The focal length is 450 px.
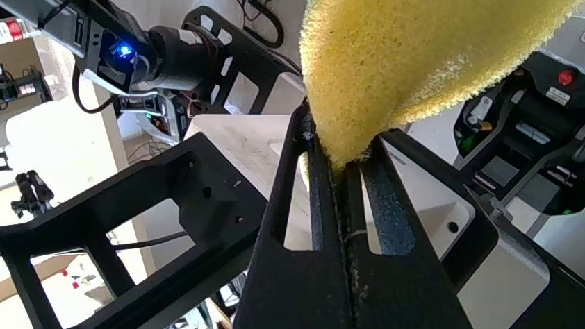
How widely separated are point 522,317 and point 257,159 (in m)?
0.280

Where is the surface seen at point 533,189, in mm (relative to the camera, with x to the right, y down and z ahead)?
(591, 61, 1102)

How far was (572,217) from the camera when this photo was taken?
38.64 inches

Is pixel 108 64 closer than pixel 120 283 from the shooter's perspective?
No

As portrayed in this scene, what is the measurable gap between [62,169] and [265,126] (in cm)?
151.8

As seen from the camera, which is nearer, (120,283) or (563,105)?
(120,283)

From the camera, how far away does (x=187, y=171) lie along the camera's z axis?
0.309 m

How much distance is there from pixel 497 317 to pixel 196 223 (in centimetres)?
29.5

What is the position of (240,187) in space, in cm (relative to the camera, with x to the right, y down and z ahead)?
(-3.4, 1.4, 28.8)

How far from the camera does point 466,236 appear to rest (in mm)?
437

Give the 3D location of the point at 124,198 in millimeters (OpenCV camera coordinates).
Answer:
(-111, 22, 295)

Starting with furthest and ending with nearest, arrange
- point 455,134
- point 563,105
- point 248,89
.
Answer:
point 455,134, point 563,105, point 248,89

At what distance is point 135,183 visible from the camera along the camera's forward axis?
29.6 centimetres

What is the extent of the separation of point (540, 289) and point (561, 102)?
2.188 feet

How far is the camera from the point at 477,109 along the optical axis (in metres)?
1.070

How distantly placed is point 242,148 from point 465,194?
257 millimetres

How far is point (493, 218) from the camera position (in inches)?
17.24

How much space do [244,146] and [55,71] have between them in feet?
4.633

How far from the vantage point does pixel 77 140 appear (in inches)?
62.97

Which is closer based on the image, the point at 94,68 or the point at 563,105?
the point at 94,68

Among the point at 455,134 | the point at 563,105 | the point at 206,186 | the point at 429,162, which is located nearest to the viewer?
the point at 206,186

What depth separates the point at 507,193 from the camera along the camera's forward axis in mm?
891

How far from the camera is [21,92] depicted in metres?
2.024
